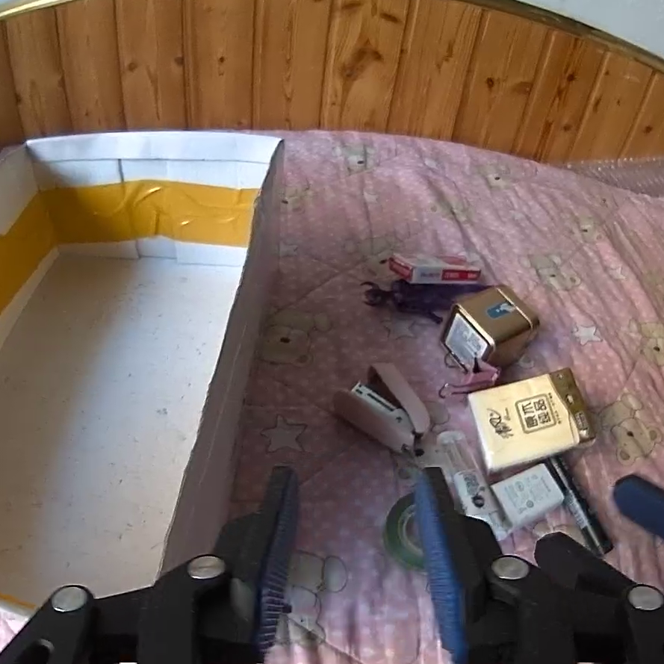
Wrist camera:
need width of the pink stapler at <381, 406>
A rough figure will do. 0.05 m
